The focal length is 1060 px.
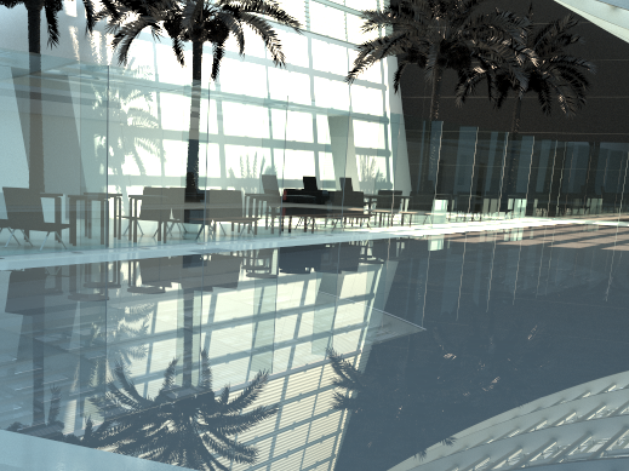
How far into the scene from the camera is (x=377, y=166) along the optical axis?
2573 cm

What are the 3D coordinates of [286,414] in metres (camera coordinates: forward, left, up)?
(5.85, 0.14, -0.97)

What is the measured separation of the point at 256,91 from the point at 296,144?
6.24 ft

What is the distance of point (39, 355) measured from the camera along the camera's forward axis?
23.9 feet

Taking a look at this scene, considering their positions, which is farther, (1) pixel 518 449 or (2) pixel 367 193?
(2) pixel 367 193

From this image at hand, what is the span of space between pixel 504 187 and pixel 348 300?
2375 centimetres

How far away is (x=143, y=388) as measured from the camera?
6.36 meters

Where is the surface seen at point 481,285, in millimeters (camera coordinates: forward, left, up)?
(14152, -2143, -659)

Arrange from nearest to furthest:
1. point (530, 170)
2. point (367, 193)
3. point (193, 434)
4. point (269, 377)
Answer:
point (193, 434), point (269, 377), point (367, 193), point (530, 170)

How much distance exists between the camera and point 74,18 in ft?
86.9

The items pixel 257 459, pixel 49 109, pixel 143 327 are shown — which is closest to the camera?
pixel 257 459

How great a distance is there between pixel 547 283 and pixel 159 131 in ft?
22.1

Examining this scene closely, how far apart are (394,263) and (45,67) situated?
5.94 metres

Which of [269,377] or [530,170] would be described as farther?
[530,170]

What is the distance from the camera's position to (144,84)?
56.9 feet

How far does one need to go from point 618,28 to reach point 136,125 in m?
21.2

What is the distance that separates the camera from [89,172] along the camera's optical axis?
1616 cm

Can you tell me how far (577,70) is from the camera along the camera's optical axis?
137ft

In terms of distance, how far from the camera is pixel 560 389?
7101mm

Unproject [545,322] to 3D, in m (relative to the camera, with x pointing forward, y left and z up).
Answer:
(10.59, -2.23, -0.85)

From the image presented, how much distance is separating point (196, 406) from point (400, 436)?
47.3 inches

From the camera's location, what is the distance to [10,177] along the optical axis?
14.6 meters

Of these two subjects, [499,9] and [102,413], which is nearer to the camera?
[102,413]
